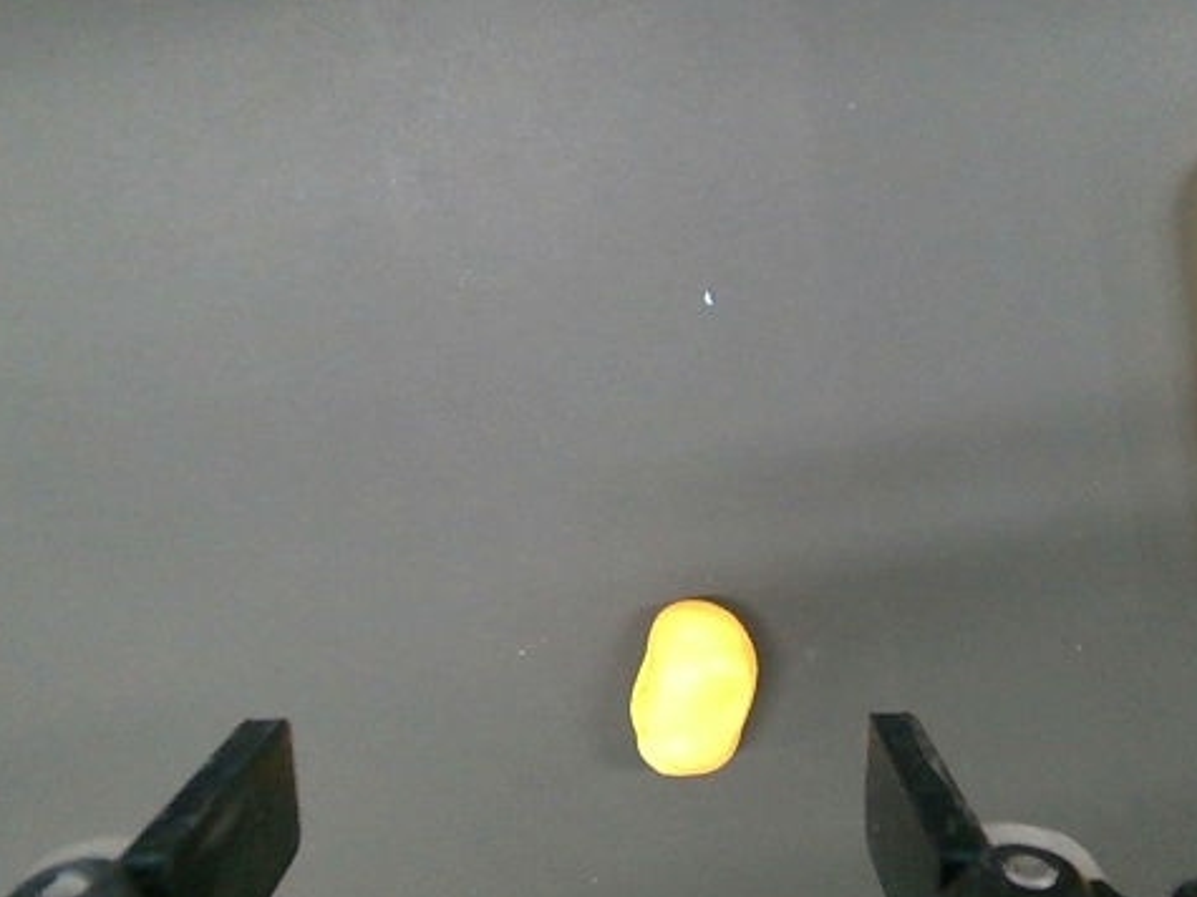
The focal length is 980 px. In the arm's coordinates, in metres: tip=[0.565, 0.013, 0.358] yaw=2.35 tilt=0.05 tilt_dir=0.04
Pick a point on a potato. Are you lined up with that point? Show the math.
Potato: at (691, 686)
Going straight down, the gripper lands at: (650, 442)
Error right in the image ≈ 0.021 m
Error up in the image ≈ -0.117 m
Image right, in the arm's axes = (cos(yaw), sin(yaw)) = (cos(2.35), sin(2.35)) = (-0.703, 0.711)
Image up, in the arm's axes = (-sin(yaw), cos(yaw)) = (-0.711, -0.703)
Move = error right × image right + error up × image up = 0.021 × (-0.703, 0.711) + (-0.117) × (-0.711, -0.703) = (0.068, 0.097) m
Target = tip + move = (0.565, 0.013) + (0.068, 0.097) = (0.633, 0.110) m
Distance to move = √(0.068² + 0.097²) = 0.118 m
Lined up (within 0.02 m)? 0.118 ≥ 0.02, so no
